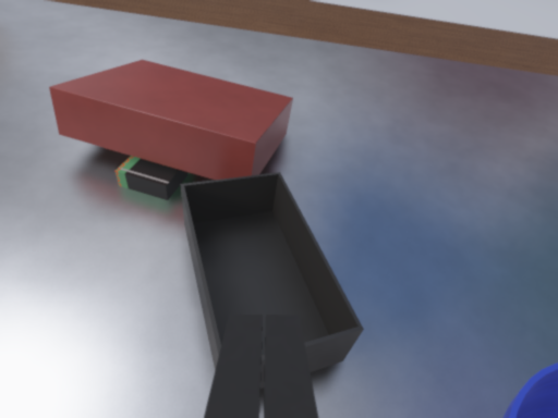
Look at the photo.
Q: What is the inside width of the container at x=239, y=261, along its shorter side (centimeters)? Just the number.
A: 7
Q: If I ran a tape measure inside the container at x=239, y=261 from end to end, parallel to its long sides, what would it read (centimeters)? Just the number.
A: 12
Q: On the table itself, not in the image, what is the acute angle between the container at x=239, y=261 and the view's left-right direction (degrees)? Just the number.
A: 71
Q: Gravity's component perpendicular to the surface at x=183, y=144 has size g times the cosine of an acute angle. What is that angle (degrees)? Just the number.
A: 81
